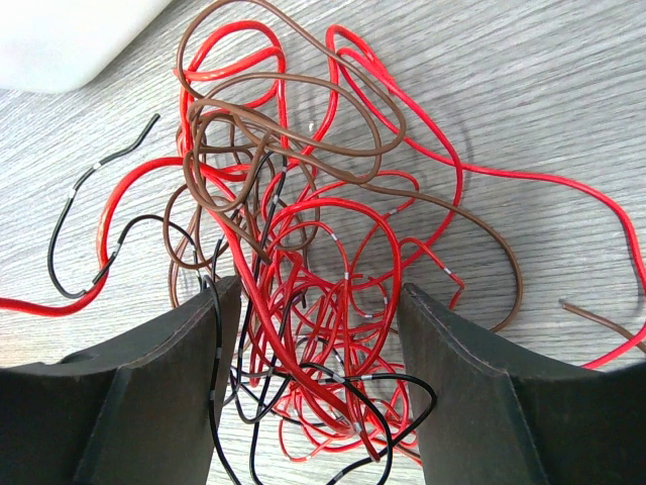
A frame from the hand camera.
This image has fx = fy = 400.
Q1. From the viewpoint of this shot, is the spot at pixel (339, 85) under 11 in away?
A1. yes

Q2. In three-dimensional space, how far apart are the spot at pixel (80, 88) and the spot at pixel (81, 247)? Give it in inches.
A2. 3.8 in

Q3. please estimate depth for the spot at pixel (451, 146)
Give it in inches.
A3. 5.2 in

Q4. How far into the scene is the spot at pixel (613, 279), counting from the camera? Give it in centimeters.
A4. 11.9 cm

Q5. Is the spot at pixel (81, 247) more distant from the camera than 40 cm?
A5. no

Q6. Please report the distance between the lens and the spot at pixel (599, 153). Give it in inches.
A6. 4.6 in

